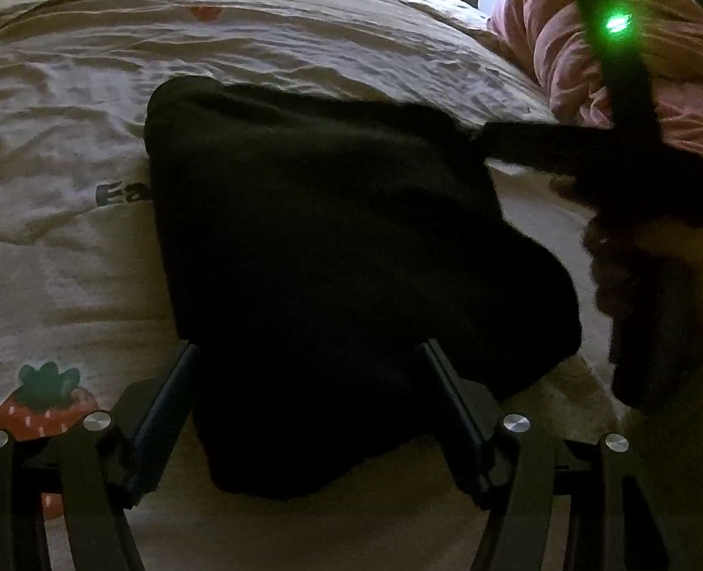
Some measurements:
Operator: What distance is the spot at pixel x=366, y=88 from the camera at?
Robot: around 35.5 cm
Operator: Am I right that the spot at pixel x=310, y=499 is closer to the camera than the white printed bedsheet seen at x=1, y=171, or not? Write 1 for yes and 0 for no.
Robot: 1
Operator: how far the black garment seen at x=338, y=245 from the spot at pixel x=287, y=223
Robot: around 2.2 cm
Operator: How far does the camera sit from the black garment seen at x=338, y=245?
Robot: around 15.1 cm
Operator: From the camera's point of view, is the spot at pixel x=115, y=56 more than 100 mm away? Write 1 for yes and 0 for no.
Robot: 1
